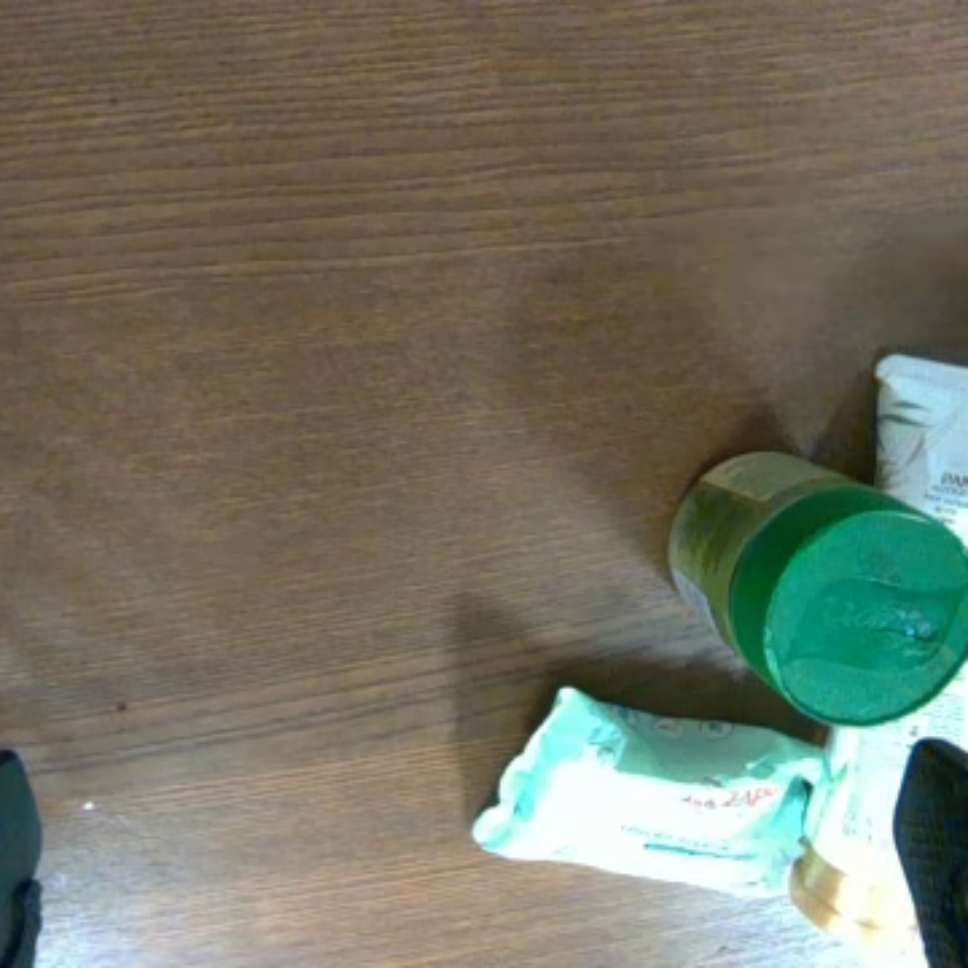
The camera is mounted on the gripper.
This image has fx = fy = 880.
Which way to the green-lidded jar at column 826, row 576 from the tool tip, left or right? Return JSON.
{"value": "right"}
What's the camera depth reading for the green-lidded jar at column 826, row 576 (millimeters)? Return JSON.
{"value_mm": 239}
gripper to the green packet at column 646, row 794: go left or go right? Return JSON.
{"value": "right"}
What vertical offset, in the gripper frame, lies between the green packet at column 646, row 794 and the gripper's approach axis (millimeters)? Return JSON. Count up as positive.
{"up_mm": -155}
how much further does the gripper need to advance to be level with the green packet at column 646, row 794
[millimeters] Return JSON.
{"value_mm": 152}
